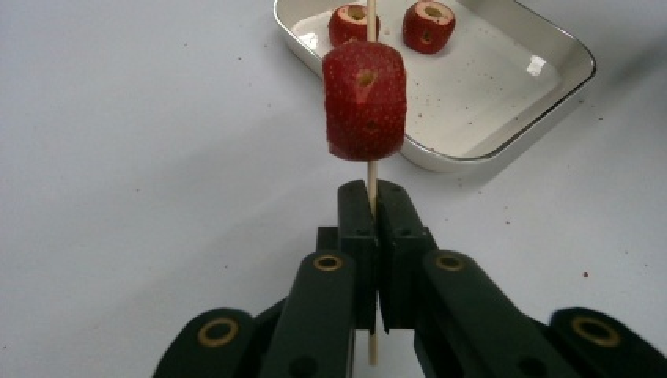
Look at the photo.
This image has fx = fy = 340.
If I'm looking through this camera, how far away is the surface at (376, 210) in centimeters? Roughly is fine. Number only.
9

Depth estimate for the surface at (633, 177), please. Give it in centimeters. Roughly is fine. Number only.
18

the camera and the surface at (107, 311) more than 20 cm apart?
No

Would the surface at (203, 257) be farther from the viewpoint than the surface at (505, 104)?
No

